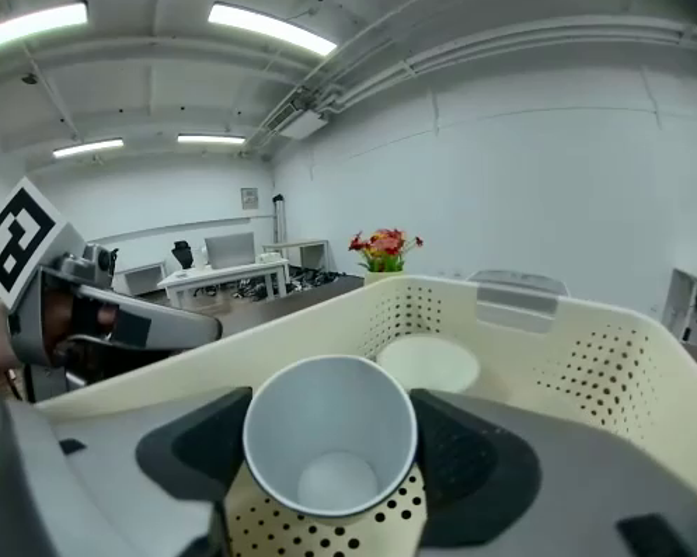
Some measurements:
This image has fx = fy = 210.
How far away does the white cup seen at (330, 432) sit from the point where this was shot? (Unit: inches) 4.0
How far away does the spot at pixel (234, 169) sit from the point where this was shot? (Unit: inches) 169.6
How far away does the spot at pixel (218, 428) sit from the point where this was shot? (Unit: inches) 2.2
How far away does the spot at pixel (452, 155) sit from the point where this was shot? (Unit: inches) 86.7
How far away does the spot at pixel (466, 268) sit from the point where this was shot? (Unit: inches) 94.5
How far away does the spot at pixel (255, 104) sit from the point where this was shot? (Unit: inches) 119.0
